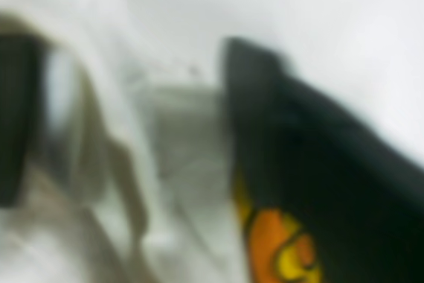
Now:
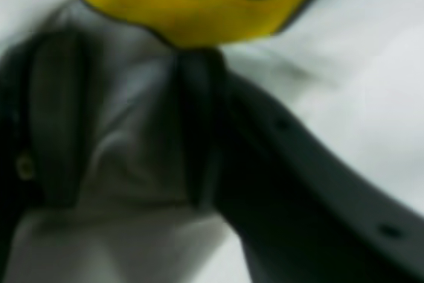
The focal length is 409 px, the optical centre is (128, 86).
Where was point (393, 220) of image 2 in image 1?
on the gripper
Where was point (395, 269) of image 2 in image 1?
on the gripper
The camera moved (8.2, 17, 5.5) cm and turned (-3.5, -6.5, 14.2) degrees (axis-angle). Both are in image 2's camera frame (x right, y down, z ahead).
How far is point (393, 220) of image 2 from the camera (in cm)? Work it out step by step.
In image 1: it moves with the camera, so can't triangulate
Depth ≈ 5.6 cm
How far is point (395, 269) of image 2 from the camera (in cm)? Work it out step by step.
In image 1: it moves with the camera, so can't triangulate
Depth ≈ 4.8 cm
